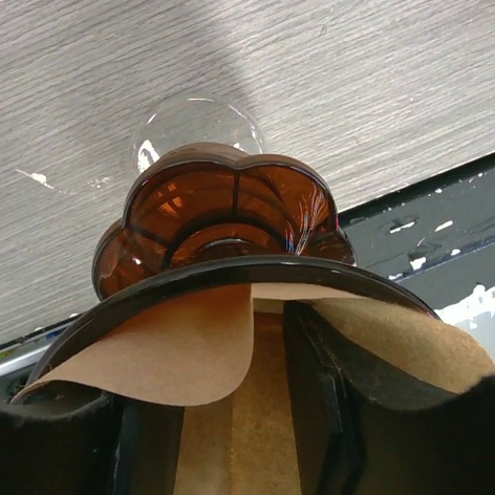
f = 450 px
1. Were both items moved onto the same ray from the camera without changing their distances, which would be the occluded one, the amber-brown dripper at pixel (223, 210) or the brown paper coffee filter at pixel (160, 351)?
The amber-brown dripper.
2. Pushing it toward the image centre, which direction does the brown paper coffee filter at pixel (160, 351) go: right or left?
Right.
